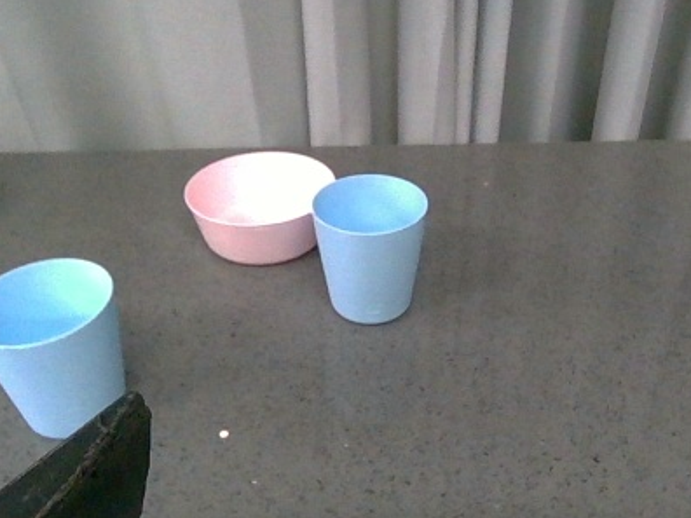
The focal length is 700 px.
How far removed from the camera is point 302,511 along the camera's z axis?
359 mm

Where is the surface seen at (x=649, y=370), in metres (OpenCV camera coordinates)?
(0.194, 0.071, 0.434)

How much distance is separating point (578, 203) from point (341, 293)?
0.268 m

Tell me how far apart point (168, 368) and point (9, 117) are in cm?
42.0

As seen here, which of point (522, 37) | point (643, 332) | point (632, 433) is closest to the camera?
point (632, 433)

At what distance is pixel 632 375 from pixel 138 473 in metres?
0.397

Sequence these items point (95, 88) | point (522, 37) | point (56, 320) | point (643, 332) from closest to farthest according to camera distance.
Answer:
point (56, 320)
point (643, 332)
point (522, 37)
point (95, 88)

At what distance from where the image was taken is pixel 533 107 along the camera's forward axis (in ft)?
2.336

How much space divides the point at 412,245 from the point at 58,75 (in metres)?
0.462

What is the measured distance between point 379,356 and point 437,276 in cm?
10.1

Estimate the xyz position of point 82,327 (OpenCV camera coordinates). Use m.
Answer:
(-0.137, 0.036, 0.370)

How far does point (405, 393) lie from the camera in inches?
16.81

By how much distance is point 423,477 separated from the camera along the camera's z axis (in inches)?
14.72

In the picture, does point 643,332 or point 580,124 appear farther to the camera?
point 580,124

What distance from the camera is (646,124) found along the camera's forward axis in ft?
2.368

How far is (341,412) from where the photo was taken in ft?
1.363

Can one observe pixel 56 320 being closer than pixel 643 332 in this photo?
Yes

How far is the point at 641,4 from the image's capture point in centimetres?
63.1

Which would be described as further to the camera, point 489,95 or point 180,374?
point 489,95

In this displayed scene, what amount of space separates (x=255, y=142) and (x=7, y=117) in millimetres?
255

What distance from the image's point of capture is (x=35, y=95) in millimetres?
716

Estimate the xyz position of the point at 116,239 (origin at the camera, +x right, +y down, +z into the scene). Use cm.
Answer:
(-19.1, -1.6, 58.9)

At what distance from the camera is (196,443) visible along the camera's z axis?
400mm
